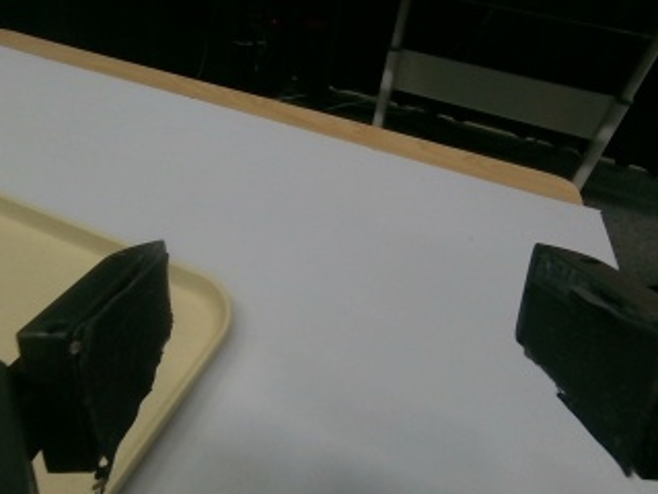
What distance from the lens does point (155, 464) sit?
0.177 metres

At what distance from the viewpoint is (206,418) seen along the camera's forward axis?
0.641ft

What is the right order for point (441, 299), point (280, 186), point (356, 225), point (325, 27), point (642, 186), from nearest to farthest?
point (441, 299) < point (356, 225) < point (280, 186) < point (325, 27) < point (642, 186)

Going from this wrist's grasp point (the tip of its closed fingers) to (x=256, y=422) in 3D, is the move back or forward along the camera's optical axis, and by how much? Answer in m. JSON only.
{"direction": "forward", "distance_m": 0.085}

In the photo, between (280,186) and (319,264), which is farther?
(280,186)

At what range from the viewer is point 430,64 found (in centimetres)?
160.9

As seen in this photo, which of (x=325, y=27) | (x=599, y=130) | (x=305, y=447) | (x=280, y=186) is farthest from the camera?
(x=325, y=27)

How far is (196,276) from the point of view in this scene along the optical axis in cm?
24.4

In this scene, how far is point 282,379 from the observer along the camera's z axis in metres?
0.217

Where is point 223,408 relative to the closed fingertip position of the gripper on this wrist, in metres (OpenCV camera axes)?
(-0.050, 0.067, 0.088)

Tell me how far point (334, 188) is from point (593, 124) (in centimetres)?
149.8

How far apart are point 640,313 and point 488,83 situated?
1.688m

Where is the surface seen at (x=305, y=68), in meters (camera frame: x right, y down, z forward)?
(-0.097, -0.714, 1.788)

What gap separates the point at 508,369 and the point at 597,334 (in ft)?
0.600

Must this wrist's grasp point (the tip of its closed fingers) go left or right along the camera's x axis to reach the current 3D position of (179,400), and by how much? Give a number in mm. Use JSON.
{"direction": "left", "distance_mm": 67}

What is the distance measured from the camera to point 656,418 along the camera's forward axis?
6.8cm

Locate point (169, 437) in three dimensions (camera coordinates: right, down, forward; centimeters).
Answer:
(-6.8, 8.1, 18.6)

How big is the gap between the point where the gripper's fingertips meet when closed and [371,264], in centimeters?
18.5

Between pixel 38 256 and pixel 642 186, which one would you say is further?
pixel 642 186

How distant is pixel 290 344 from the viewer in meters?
0.235

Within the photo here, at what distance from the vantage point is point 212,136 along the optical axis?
402 millimetres

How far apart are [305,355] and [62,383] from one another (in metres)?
0.177

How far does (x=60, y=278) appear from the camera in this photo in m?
0.239

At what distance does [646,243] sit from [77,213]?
1.730 metres

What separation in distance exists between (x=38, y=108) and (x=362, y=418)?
40.5 centimetres

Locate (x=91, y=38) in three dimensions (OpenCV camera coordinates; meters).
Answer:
(-0.727, -0.640, 1.313)

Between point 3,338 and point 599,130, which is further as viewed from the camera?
point 599,130
